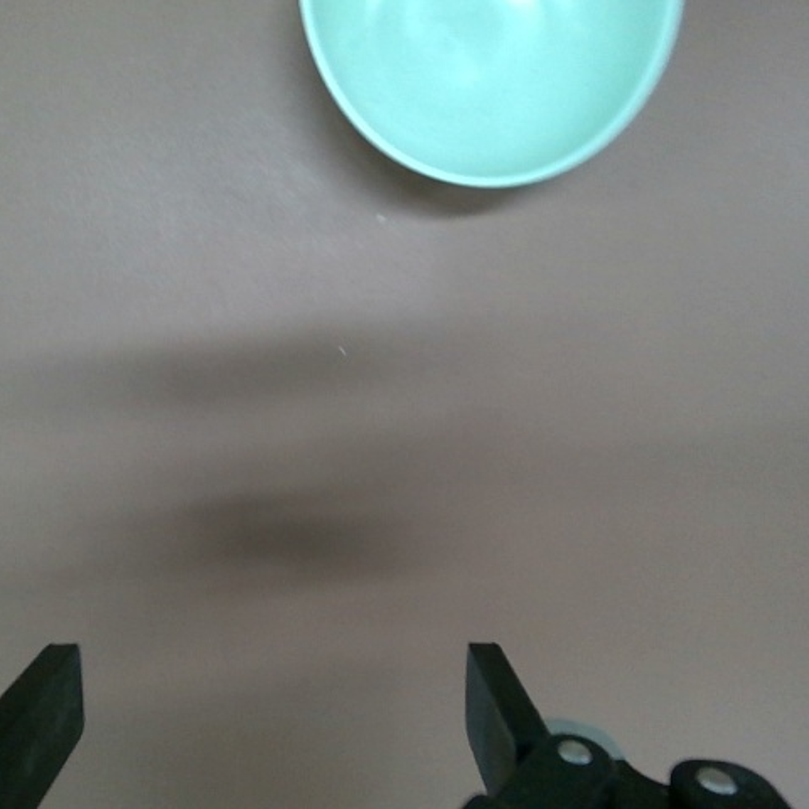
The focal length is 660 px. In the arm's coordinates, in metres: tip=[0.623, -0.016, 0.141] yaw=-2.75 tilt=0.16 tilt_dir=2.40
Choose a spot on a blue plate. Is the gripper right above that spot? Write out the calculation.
Blue plate: pixel (492, 93)
Where the gripper would land: (273, 472)
Gap right in the picture ~ 0.095 m
Gap up in the picture ~ 0.163 m
Picture right, in the arm's axes = (cos(yaw), sin(yaw)) = (cos(-2.75), sin(-2.75)) = (-0.924, -0.382)
Picture up, in the arm's axes = (-sin(yaw), cos(yaw)) = (0.382, -0.924)
Move = gap right * picture right + gap up * picture up = 0.095 * (-0.924, -0.382) + 0.163 * (0.382, -0.924) = (-0.026, -0.187) m
New position = tip + move = (0.623, -0.016) + (-0.026, -0.187) = (0.597, -0.203) m
Distance to move = sqrt((-0.026)**2 + (-0.187)**2) = 0.189 m
Lined up (within 0.02 m)? 0.189 >= 0.02, so no
